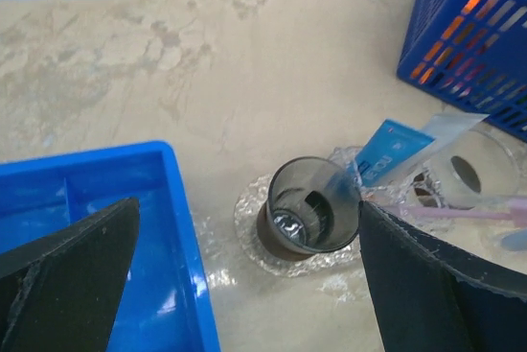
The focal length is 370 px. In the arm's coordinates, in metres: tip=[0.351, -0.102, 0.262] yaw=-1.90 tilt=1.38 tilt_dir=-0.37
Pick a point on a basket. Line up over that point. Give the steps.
Basket: pixel (486, 48)
Going straight down, the gripper lands at: (209, 284)
Offset right in the picture ≈ 0.312 m
Offset up in the picture ≈ 0.283 m
Picture right, in the arm's axes = (cos(yaw), sin(yaw)) = (cos(-1.90), sin(-1.90)) = (-0.323, -0.946)
Picture up, in the arm's axes = (-sin(yaw), cos(yaw)) = (0.946, -0.323)
Move = offset right × picture right + offset up × picture up = 0.312 × (-0.323, -0.946) + 0.283 × (0.946, -0.323) = (0.167, -0.387) m
New position = tip + move = (0.351, -0.102) + (0.167, -0.387) = (0.518, -0.489) m
Length of the move = √(0.167² + (-0.387)²) = 0.421 m
Lined up before moving (within 0.02 m)? 0.421 ≥ 0.02, so no
